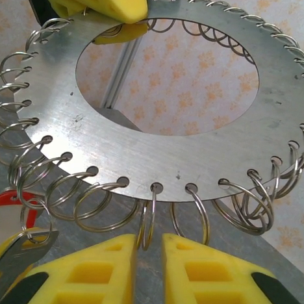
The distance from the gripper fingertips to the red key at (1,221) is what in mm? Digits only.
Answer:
68
